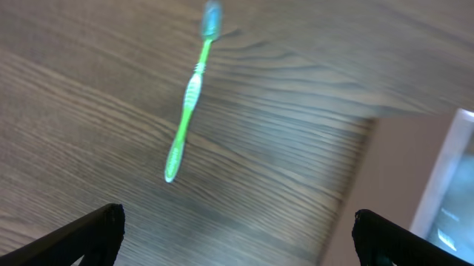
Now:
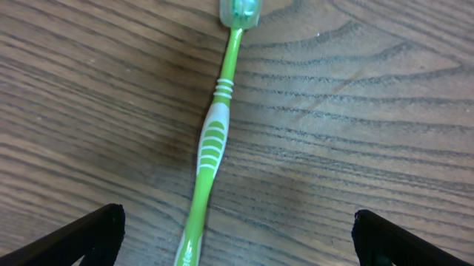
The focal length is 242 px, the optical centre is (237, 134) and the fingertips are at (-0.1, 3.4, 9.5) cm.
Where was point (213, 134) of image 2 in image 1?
[192, 87]
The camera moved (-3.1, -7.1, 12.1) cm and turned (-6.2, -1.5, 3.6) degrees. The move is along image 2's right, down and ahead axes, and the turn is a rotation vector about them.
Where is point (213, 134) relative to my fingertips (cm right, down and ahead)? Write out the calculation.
Same point in image 1: (192, 87)
Lens distortion: small
Without the rotation = (192, 87) rotated by (6.2, 1.5, -3.6) degrees = (194, 62)
Shift in y = 62 − 134 = -72 px
Pixels from centre = 62 − 134 = -72 px
Depth = (focal length × move down − pixels from centre × move ahead) ÷ shift = (242 × (-7.1) − (-72) × 12.1) ÷ (-72) = (-1718.2 − (-871.2)) ÷ (-72) = -847 ÷ (-72) = 11.8 cm
Right of the camera = (x − centre x) × depth ÷ focal length = (213 − 237) × 11.8 ÷ 242 = -1.2 cm
Down from the camera = (y − centre y) × depth ÷ focal length = (134 − 134) × 11.8 ÷ 242 = 0.0 cm
From the fingertips = (right, down, depth) − fingertips = (-1.2, 0.0, 11.8) − (-0.1, 3.4, 9.5) = (-1.1, -3.4, 2.3) cm
Between the fingers? no
